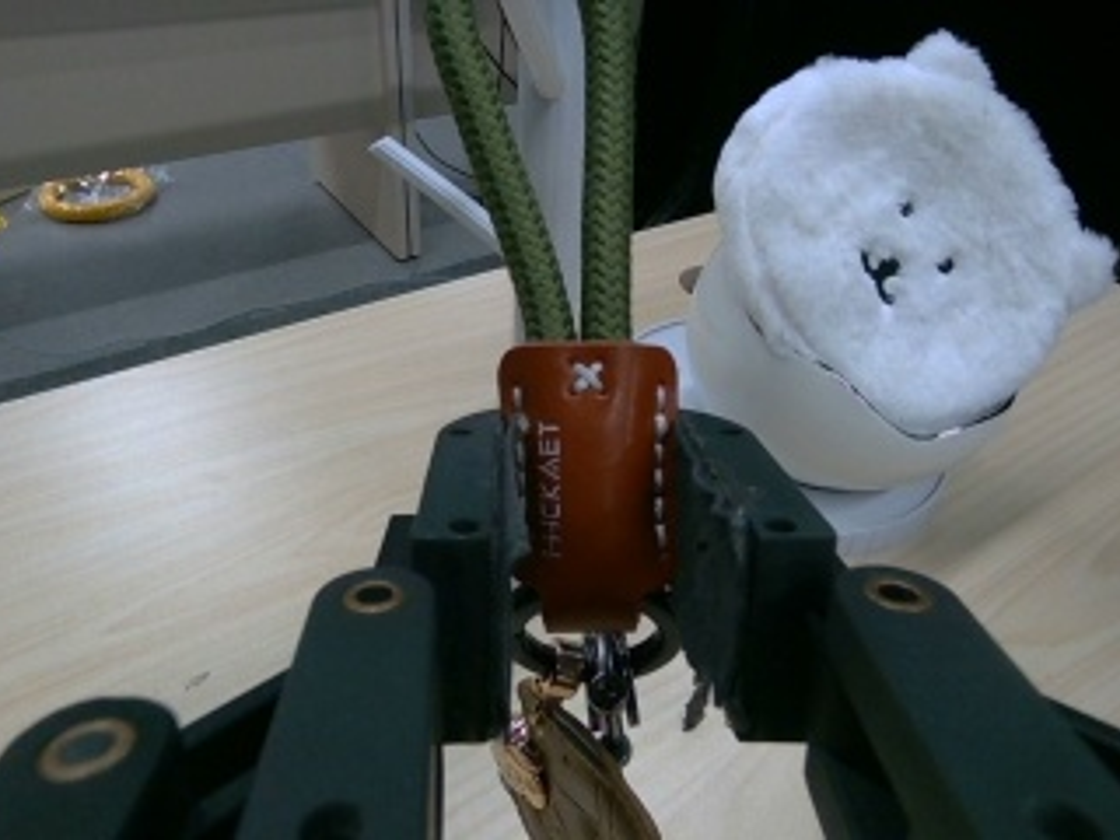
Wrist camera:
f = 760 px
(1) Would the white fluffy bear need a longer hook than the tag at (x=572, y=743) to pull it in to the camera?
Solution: yes
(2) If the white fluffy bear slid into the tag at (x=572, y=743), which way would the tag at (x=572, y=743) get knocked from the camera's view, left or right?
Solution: left
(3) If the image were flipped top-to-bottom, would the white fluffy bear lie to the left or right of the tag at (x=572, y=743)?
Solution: right
